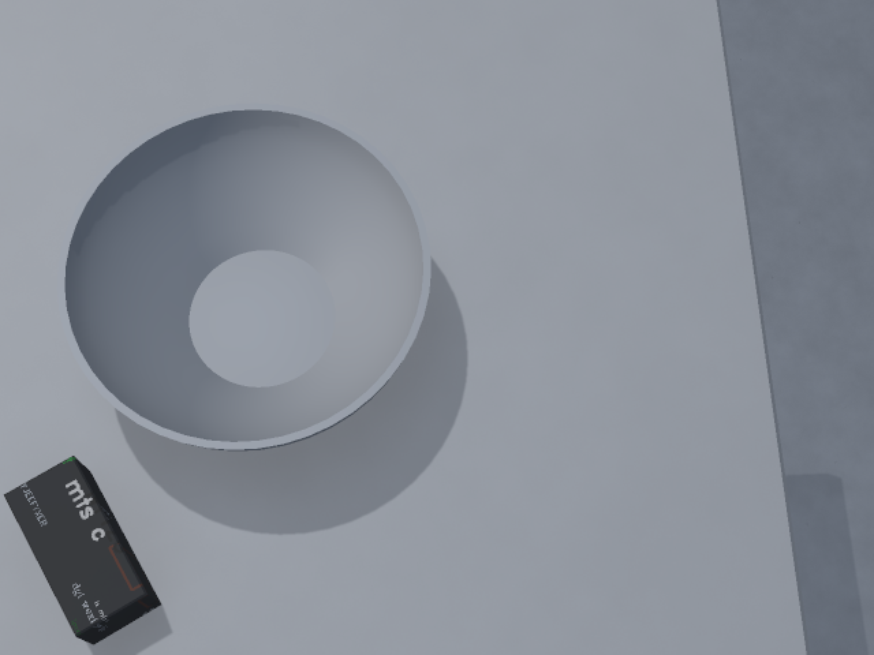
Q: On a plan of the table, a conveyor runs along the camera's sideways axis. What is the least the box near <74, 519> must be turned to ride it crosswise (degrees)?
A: 31
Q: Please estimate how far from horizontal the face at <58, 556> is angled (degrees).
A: 0
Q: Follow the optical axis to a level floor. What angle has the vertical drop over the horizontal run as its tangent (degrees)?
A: 70
